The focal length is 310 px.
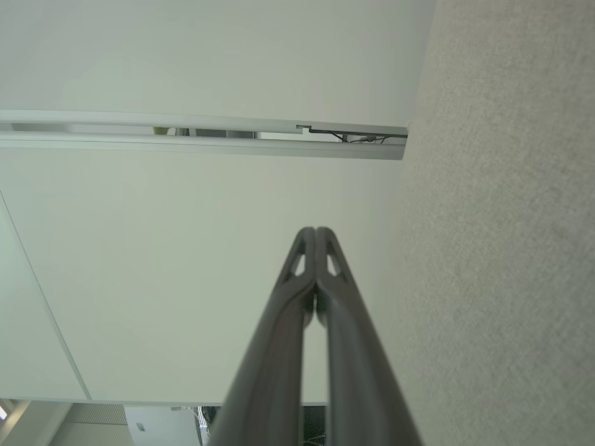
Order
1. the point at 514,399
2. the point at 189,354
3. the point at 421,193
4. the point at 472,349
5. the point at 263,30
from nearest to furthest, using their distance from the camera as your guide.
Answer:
the point at 514,399
the point at 472,349
the point at 421,193
the point at 263,30
the point at 189,354

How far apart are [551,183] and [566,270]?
44 millimetres

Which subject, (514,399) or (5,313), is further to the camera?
(5,313)

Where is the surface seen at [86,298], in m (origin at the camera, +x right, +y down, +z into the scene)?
(-0.532, 0.192, 0.770)

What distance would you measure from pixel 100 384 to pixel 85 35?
2.909 feet

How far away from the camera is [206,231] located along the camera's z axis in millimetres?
698

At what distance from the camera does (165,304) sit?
77.5 cm

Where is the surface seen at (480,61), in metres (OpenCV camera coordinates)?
(0.127, -0.113, 0.205)

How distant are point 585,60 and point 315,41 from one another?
0.528 meters

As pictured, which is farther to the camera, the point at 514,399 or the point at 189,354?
the point at 189,354

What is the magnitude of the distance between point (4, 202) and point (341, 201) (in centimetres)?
73.4

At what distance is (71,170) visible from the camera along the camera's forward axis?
65.2cm

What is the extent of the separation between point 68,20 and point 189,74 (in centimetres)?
21.9

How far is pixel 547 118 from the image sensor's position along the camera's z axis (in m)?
0.146

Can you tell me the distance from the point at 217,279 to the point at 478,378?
2.108 ft

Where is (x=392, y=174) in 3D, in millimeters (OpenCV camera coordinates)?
(207, -106, 656)

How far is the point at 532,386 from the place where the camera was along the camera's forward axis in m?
0.141

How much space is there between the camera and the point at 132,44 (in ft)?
1.886

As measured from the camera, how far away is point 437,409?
222mm

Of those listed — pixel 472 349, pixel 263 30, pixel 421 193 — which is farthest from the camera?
pixel 263 30

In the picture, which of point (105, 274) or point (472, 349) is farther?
point (105, 274)

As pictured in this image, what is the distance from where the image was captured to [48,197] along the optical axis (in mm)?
674

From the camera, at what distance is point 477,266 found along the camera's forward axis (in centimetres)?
19.1
